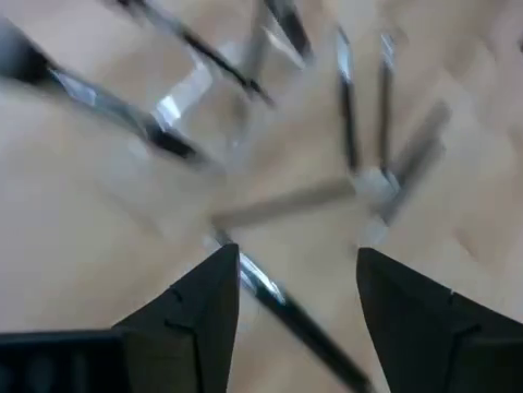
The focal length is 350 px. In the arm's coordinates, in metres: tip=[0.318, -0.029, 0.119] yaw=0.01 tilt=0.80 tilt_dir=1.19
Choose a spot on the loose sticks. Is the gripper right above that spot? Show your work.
Loose sticks: pixel (279, 202)
Spot straight below the gripper: (218, 299)
Gap right in the image ≈ 0.038 m
Gap up in the image ≈ 0.065 m
Image right, in the arm's axes = (cos(yaw), sin(yaw)) = (cos(0.01), sin(0.01)) = (1.000, 0.010)
Image up, in the arm's axes = (-sin(yaw), cos(yaw)) = (-0.010, 1.000)
Move = gap right × image right + gap up × image up = 0.038 × (1.000, 0.010) + 0.065 × (-0.010, 1.000) = (0.037, 0.065) m
Goal = tip + move = (0.318, -0.029) + (0.037, 0.065) = (0.355, 0.036) m
Distance to move = √(0.037² + 0.065²) = 0.075 m
Lined up (within 0.02 m)? 0.075 ≥ 0.02, so no
